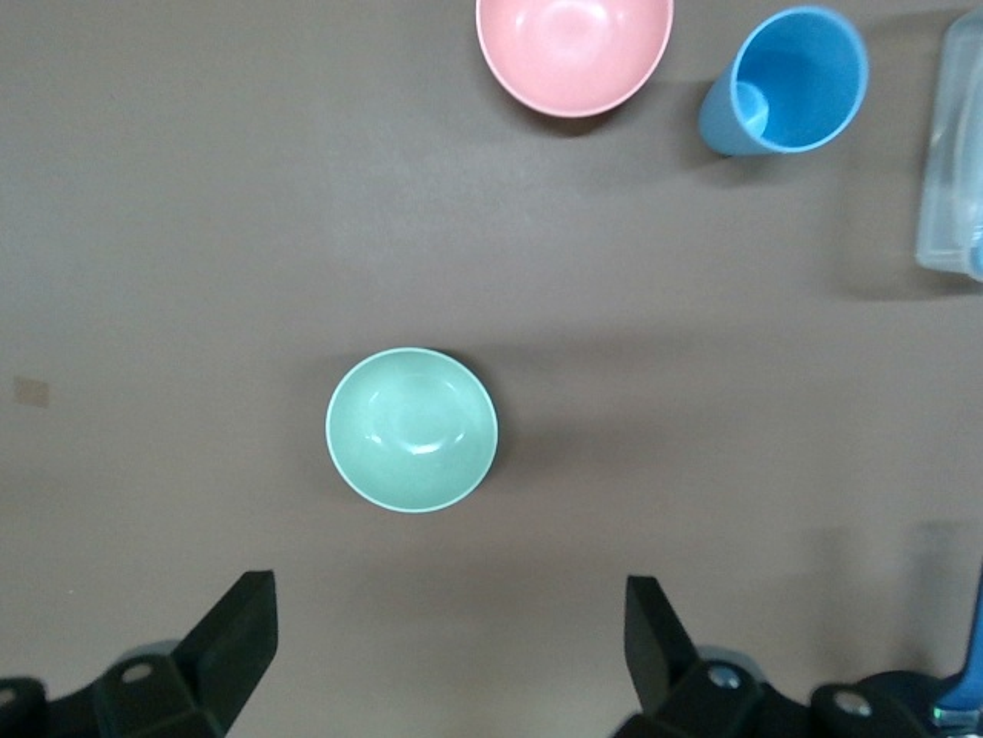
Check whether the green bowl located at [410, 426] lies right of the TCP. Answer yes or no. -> No
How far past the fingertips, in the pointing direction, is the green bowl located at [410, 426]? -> 13.8 in
